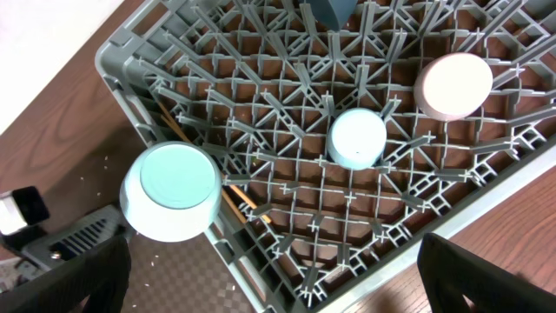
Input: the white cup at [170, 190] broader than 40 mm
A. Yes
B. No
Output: A. Yes
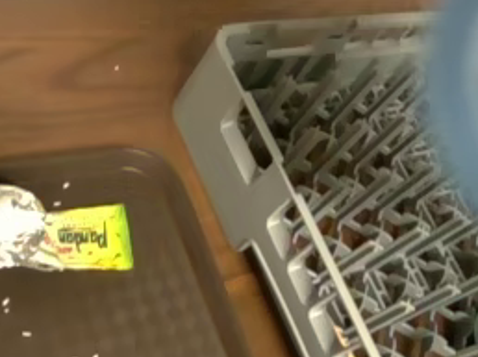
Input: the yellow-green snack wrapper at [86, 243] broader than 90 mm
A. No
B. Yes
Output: A. No
